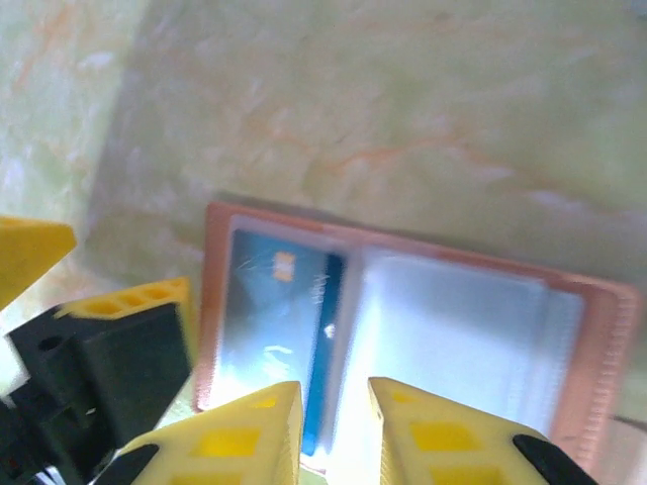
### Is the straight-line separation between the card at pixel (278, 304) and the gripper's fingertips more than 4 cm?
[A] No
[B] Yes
[B]

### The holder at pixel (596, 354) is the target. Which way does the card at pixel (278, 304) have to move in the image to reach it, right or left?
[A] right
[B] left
[A]

